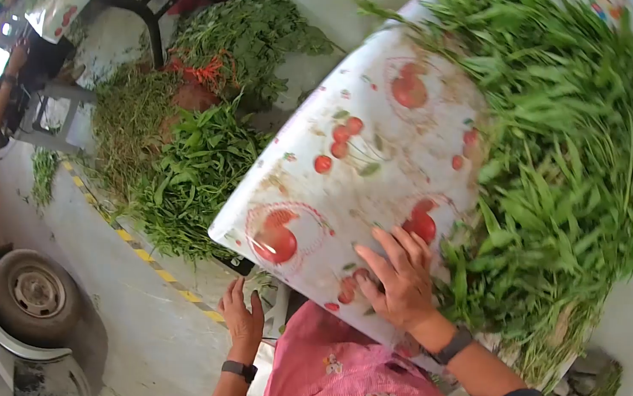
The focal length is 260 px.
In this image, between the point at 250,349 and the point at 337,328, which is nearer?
the point at 250,349

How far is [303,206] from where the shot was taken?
353 mm

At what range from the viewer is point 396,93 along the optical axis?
0.348 m

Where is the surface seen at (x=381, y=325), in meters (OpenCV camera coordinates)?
(0.107, 0.203, 0.379)

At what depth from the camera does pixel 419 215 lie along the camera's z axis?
36.9 cm

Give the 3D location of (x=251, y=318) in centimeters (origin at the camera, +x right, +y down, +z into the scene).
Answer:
(-12.2, 22.3, 44.3)

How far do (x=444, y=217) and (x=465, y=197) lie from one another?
0.050 m

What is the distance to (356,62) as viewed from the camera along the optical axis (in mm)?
352

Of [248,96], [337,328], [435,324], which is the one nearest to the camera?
[435,324]

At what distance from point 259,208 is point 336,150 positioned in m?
0.130

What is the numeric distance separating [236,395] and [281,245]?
26.9 cm

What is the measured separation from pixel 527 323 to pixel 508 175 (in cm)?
29.5

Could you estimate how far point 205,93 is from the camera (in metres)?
0.931

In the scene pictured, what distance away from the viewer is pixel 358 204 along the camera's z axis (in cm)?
35.9

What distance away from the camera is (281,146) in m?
0.354

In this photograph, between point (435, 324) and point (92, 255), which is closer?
point (435, 324)

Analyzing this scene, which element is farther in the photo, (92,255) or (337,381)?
(92,255)

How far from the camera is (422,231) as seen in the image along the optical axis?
37.0 centimetres

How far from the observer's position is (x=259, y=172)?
0.357m

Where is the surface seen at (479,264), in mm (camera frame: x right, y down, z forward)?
(270, 103, 363)

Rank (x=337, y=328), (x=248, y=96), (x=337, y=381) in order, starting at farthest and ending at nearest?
(x=248, y=96) → (x=337, y=328) → (x=337, y=381)

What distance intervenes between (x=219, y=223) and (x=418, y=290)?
11.68 inches

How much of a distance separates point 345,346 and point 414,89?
523mm
